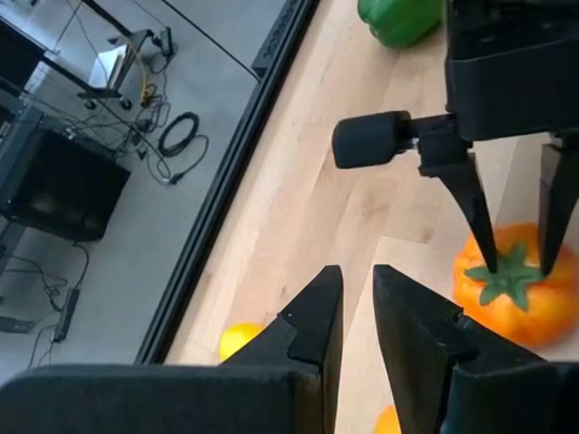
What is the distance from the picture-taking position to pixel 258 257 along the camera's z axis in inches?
16.97

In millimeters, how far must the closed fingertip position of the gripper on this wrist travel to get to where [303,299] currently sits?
30

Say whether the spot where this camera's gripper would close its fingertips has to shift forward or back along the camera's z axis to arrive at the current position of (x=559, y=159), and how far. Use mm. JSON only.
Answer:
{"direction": "forward", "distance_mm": 70}

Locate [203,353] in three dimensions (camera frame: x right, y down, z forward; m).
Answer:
(-0.092, 0.146, 0.423)

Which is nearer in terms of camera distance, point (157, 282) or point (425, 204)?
point (425, 204)

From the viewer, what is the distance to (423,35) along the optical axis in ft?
1.34

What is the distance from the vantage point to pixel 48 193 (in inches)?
83.92

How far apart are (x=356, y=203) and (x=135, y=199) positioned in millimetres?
2111

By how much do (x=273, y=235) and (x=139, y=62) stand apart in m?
2.82

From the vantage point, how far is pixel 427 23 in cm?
39.3

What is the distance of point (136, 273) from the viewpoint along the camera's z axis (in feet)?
6.57

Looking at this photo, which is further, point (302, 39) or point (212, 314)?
point (302, 39)

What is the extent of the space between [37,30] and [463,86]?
12.614ft

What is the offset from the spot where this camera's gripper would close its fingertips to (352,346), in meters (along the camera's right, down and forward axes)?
(0.036, 0.091, 0.221)

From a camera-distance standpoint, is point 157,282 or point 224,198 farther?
point 157,282

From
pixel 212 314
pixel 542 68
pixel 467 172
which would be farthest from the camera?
pixel 212 314

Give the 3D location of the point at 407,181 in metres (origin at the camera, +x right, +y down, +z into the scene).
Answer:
(0.111, -0.033, 0.360)

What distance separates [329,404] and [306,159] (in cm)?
38.7

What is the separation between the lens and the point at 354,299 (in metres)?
0.34

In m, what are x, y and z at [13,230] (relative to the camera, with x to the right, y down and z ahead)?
(-1.618, 0.082, 2.406)

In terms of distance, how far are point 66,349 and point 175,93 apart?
157.4 centimetres

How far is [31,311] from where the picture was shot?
2.45 m

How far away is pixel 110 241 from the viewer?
7.406 ft

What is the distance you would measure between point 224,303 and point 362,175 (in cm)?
20.3

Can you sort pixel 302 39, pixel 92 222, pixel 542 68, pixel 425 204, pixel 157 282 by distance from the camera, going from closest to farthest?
pixel 542 68, pixel 425 204, pixel 302 39, pixel 157 282, pixel 92 222

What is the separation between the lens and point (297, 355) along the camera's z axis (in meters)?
0.06

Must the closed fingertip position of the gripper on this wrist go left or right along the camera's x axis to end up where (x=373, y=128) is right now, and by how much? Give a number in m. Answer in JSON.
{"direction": "right", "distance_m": 0.027}
